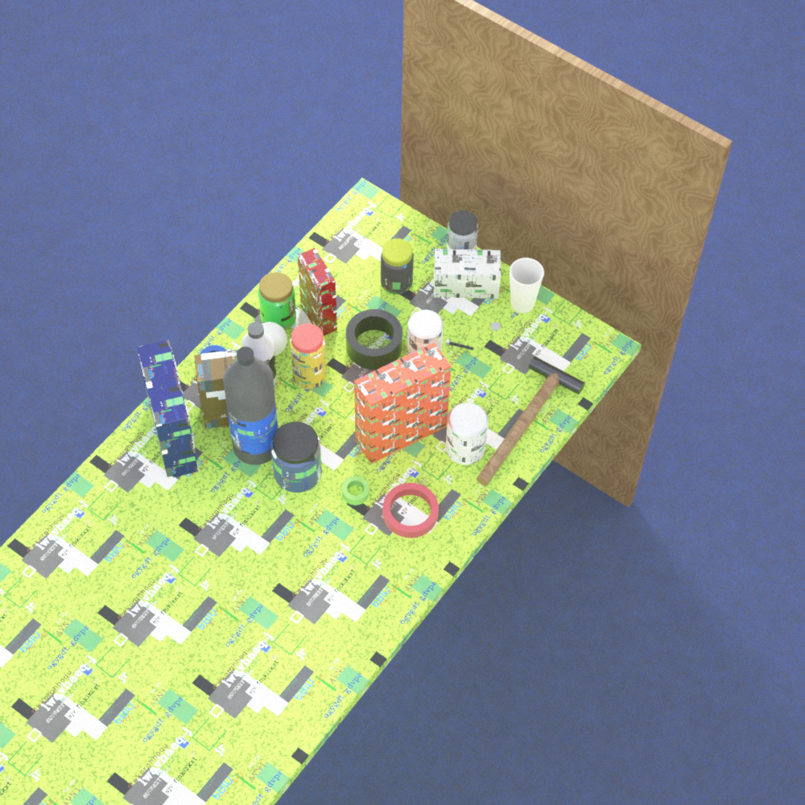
Relative to the camera, the spot at (387, 493) sits at a depth of 305 centimetres.
Of the spot at (736, 674) and the jar near (277, 299), the more remote from the camera is the spot at (736, 674).
The depth of the cup near (525, 283) is 329 centimetres.
The hammer near (530, 413) is at a depth of 315 centimetres.
In the depth comparison of the spot at (523, 310) and the spot at (588, 549), the closer one is the spot at (523, 310).
Between the spot at (371, 799) and the spot at (187, 471), the greater distance from the camera belongs to the spot at (371, 799).
In camera coordinates, the spot at (248, 344) has a depth of 308 centimetres.
Going straight from the hammer near (530, 413) to the spot at (523, 310) covers 25 centimetres.
